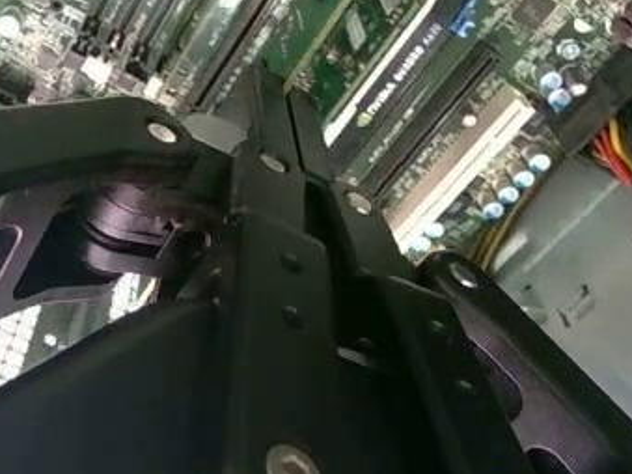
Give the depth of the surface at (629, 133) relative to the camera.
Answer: ~274 millimeters
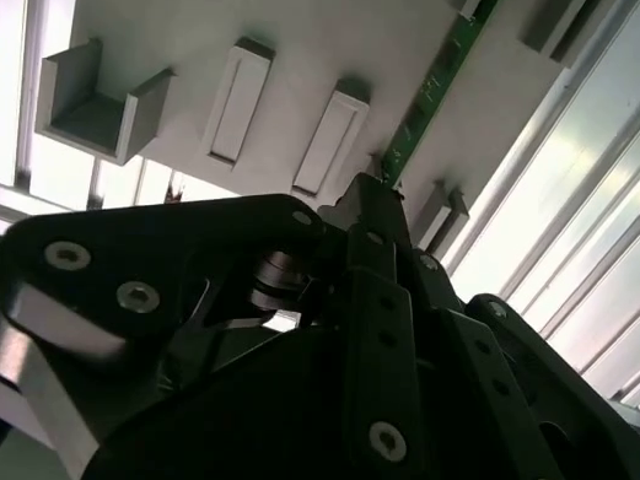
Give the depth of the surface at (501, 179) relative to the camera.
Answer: ~249 millimeters
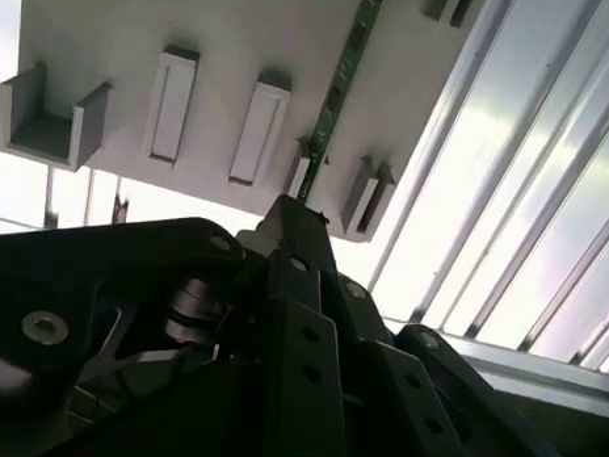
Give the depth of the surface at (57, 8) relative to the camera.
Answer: ~242 millimeters
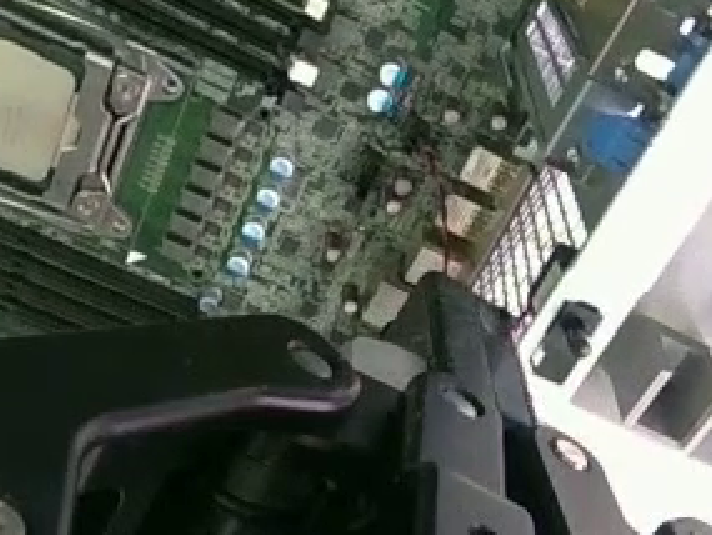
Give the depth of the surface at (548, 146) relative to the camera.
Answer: ~233 millimeters
